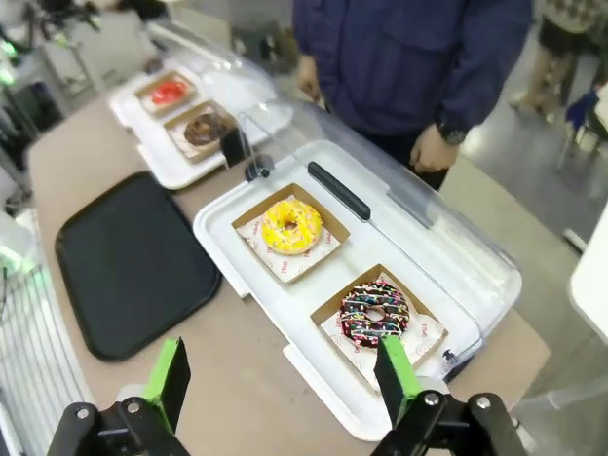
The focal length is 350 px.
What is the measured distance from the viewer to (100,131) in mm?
779

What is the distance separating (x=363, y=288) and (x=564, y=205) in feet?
5.64

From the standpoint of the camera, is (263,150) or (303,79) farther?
(303,79)

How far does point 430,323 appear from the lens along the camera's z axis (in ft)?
1.50

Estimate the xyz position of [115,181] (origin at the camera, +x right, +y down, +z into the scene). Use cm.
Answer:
(-40.1, -10.0, 67.2)

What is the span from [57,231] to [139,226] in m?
0.21

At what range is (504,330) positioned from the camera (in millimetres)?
453

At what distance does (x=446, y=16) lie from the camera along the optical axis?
0.48m

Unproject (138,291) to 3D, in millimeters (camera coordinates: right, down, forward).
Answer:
(-272, 104, 531)

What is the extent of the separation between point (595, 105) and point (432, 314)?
1967 mm

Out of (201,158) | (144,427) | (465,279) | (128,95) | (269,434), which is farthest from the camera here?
(128,95)

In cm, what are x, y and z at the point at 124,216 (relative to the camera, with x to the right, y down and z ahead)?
(-34.7, -2.3, 61.9)

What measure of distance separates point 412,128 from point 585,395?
0.78 meters

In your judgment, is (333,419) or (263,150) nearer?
(333,419)

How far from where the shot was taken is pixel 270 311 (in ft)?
1.63

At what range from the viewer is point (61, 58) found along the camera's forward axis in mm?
2616

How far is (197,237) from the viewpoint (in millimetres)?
551

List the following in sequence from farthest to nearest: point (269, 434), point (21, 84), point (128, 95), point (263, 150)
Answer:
1. point (21, 84)
2. point (128, 95)
3. point (263, 150)
4. point (269, 434)

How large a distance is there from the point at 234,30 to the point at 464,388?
2.55 meters

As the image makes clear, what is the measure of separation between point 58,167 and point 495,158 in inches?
78.17

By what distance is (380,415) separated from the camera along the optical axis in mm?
403

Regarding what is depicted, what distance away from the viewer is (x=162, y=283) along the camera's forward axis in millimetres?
538

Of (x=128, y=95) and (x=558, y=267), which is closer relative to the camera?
(x=128, y=95)
